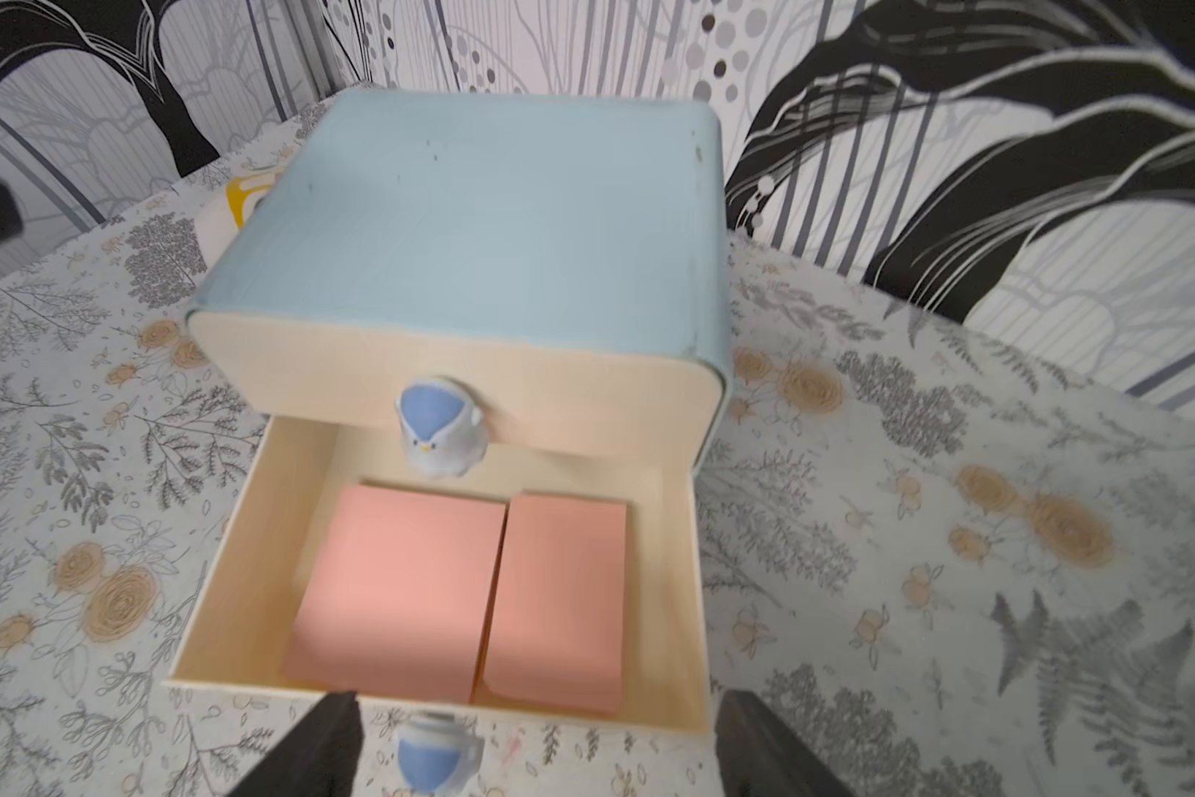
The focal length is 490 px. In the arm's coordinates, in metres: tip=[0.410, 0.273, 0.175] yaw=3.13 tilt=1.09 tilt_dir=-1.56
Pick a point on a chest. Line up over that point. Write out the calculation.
Chest: pixel (489, 220)
Where the gripper would land: (552, 777)
Gap right in the picture: about -0.018 m
Gap up in the picture: about 0.136 m
Picture right, in the arm's axes = (cos(yaw), sin(yaw)) = (cos(3.13), sin(3.13)) = (-1.000, 0.012)
Picture up, in the arm's axes = (-sin(yaw), cos(yaw)) = (-0.012, -1.000)
Move = gap right * picture right + gap up * picture up = -0.018 * (-1.000, 0.012) + 0.136 * (-0.012, -1.000) = (0.016, -0.136) m
Target = tip + move = (0.410, 0.273) + (0.016, -0.136) = (0.426, 0.137) m
Length of the move = sqrt(0.016^2 + (-0.136)^2) = 0.137 m
Lined up already (within 0.02 m)? 0.137 >= 0.02, so no
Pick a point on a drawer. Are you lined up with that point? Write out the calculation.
Drawer: pixel (223, 577)
Where the gripper would land: (552, 777)
Gap right in the picture: about -0.116 m
Gap up in the picture: about 0.049 m
Picture right, in the arm's axes = (cos(yaw), sin(yaw)) = (cos(3.13), sin(3.13)) = (-1.000, 0.012)
Picture up, in the arm's axes = (-sin(yaw), cos(yaw)) = (-0.012, -1.000)
Move = gap right * picture right + gap up * picture up = -0.116 * (-1.000, 0.012) + 0.049 * (-0.012, -1.000) = (0.115, -0.050) m
Target = tip + move = (0.410, 0.273) + (0.115, -0.050) = (0.525, 0.223) m
Length of the move = sqrt(0.115^2 + (-0.050)^2) = 0.125 m
Lined up (within 0.02 m)? 0.125 >= 0.02, so no
